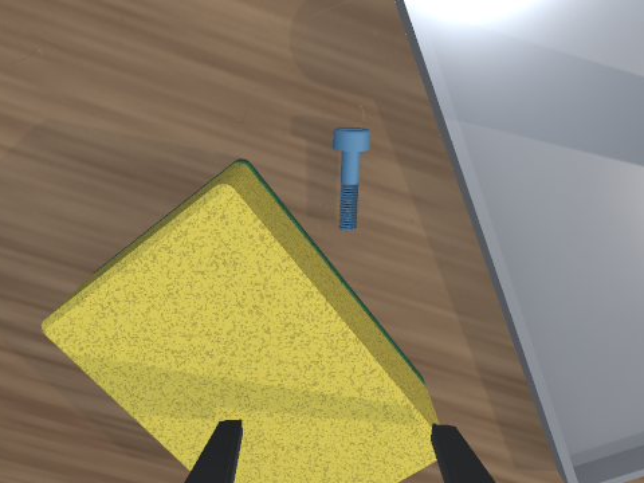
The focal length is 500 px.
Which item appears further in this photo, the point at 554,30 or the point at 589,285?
the point at 589,285

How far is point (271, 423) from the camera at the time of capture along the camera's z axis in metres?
0.149

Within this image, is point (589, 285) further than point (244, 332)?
Yes

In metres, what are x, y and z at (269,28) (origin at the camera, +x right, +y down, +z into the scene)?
(-0.016, -0.063, 0.148)

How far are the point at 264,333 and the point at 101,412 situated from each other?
0.323ft

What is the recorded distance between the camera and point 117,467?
0.663 feet

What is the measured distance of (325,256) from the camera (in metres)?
0.170

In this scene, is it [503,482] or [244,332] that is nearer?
[244,332]

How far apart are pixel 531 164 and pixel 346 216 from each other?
0.200 ft

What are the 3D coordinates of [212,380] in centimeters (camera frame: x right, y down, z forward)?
(-3.2, 4.0, 14.3)

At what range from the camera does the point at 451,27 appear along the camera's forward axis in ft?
0.479

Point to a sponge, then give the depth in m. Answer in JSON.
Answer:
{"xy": [248, 344], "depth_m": 0.139}

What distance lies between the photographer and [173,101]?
0.506ft

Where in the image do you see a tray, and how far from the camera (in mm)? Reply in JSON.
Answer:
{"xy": [599, 212], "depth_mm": 166}

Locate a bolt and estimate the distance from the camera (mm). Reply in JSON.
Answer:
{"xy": [349, 171], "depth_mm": 154}

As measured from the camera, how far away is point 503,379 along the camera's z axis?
19.1 cm

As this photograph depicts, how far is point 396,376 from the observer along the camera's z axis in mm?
153

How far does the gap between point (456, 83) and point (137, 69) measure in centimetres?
9.7

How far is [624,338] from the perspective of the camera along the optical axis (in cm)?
18.2

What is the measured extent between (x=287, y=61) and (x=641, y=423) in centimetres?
18.7
